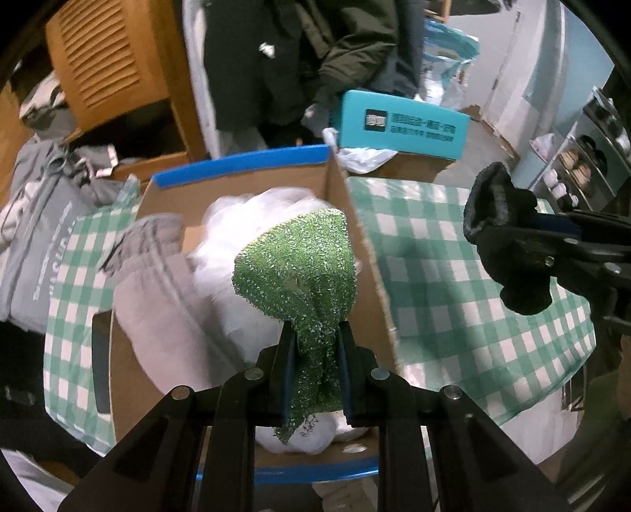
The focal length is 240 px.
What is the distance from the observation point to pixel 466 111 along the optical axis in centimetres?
128.2

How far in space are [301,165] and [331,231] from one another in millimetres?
177

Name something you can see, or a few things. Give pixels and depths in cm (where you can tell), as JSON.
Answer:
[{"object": "shoe rack", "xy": [583, 166]}, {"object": "grey garment", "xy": [157, 291], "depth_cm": 15.8}, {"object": "wooden louvred cabinet", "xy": [106, 71]}, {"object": "open cardboard box", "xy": [236, 184], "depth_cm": 27.4}, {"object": "teal box", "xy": [402, 122], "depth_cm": 44.8}, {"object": "sparkly green cloth", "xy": [298, 268], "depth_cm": 11.1}]

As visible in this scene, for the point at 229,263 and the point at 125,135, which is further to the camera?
the point at 125,135

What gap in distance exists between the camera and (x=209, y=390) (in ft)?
0.24

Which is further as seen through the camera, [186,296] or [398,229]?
[398,229]

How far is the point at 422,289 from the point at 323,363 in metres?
0.23

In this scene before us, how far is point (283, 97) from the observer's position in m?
0.44

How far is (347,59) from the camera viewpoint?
349 mm

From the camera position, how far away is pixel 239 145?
65.9cm

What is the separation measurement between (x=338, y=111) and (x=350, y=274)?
48.4 cm

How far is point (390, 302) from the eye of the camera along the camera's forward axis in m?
0.27

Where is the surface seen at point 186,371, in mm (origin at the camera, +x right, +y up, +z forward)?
(-106, -89, 167)

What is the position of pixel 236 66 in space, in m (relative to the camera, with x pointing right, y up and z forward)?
(-0.161, 0.413, 0.356)

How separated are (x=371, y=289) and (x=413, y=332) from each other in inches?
4.92

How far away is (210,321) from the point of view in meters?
0.18

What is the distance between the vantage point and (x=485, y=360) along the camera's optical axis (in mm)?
250

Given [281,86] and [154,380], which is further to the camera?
[281,86]
